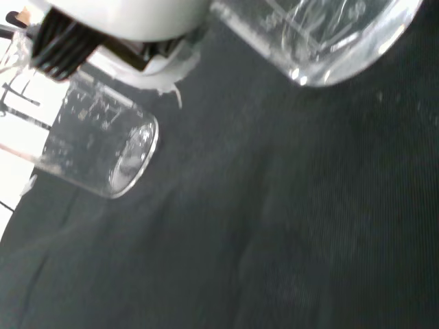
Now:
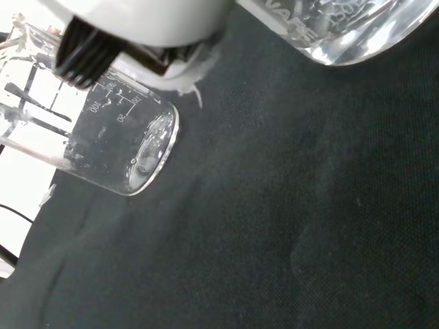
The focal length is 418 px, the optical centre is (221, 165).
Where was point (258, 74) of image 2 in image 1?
[228, 101]
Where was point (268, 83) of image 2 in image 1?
[235, 112]
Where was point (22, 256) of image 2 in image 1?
[2, 244]
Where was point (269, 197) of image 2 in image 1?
[228, 215]
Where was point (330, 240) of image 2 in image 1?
[269, 257]
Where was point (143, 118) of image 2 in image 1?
[124, 126]
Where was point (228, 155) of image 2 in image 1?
[198, 172]
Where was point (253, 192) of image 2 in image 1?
[215, 209]
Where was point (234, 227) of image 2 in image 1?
[198, 238]
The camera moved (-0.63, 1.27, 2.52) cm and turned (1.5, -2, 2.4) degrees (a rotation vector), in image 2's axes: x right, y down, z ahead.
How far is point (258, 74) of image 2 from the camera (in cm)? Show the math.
Same point in image 1: (228, 101)
Lens distortion: small
With the camera's turn undone = (228, 101) rotated by (-1.5, 2, -2.4) degrees = (240, 112)
Parallax in y = 112 - 74 = 38 px
Pixels from centre = 112 - 165 = -53 px
Depth = (focal length × move down - pixels from centre × move ahead) / parallax = (418 × 1.27 - (-53) × 2.52) / 38 = (530.86 - (-133.56)) / 38 = 664.42 / 38 = 17.5 cm
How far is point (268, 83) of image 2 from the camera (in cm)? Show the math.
Same point in image 1: (235, 112)
Lens distortion: small
With the camera's turn undone = (235, 112) rotated by (-1.5, 2, -2.4) degrees = (248, 122)
Parallax in y = 122 - 83 = 39 px
Pixels from centre = 122 - 165 = -43 px
Depth = (focal length × move down - pixels from centre × move ahead) / parallax = (418 × 1.27 - (-43) × 2.52) / 39 = (530.86 - (-108.36)) / 39 = 639.22 / 39 = 16.4 cm
